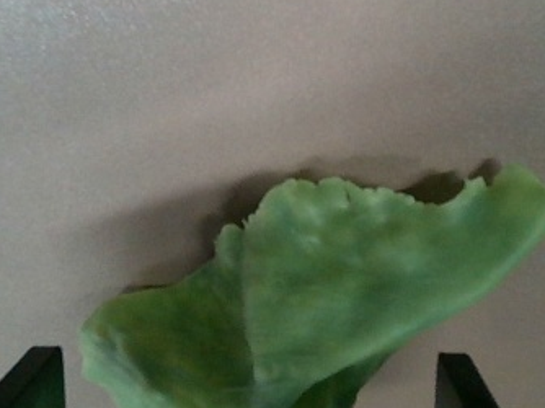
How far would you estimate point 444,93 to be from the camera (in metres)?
0.143

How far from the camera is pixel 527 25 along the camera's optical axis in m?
0.135

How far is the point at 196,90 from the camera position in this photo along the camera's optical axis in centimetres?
14.6

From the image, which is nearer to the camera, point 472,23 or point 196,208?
point 472,23

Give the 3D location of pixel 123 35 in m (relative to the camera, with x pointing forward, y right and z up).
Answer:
(0.142, -0.034, 0.038)

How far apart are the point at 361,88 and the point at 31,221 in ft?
0.295

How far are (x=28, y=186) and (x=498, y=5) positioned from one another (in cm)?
12.0

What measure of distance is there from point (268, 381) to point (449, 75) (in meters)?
0.078

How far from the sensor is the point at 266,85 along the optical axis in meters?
0.145

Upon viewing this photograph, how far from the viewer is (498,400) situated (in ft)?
0.594

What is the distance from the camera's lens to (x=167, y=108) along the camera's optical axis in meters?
0.149

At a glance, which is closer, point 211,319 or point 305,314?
point 305,314

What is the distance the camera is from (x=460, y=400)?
0.131 meters

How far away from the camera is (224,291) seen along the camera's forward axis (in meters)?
0.156

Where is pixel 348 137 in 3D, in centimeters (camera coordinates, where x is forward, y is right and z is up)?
(14.9, 1.8, 1.6)

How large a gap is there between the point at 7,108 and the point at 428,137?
0.101 meters

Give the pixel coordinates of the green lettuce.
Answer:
(302, 325)
